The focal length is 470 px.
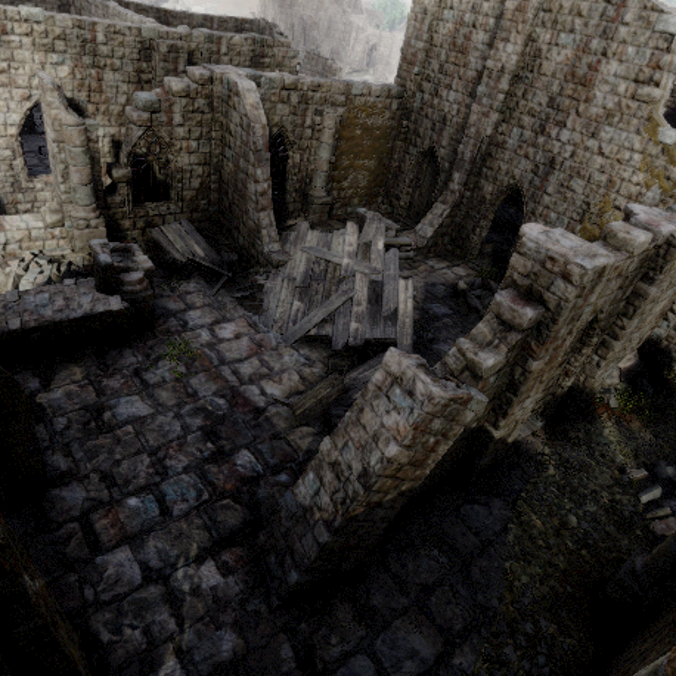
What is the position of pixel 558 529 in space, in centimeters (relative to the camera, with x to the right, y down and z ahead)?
(505, 438, 1099)

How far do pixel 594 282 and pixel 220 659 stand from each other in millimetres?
9011

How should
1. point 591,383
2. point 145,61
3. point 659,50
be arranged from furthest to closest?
point 145,61
point 659,50
point 591,383

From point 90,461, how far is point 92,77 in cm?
1511

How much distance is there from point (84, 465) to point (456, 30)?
2121cm

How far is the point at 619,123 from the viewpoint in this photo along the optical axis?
52.4ft

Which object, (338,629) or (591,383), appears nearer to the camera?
(338,629)

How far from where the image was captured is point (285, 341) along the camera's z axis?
14687mm

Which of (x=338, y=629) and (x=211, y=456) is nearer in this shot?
(x=338, y=629)

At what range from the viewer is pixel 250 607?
840cm

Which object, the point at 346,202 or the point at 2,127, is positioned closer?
the point at 2,127

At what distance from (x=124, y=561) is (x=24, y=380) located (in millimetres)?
5734

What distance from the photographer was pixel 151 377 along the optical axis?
12.4m

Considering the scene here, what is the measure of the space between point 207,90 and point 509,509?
1646cm

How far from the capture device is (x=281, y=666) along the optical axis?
780 cm

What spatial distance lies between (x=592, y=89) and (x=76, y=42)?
18.4 m

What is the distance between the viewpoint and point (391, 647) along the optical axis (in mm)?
8351

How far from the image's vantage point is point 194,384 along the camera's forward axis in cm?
1249

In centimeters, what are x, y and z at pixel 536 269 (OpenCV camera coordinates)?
(363, -126, 865)

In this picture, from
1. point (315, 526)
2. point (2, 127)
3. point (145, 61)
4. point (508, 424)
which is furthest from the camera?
point (145, 61)

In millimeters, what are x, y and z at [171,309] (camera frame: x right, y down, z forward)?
(-5291, -919, 14962)

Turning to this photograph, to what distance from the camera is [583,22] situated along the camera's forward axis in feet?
52.6

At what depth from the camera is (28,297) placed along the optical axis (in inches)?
476
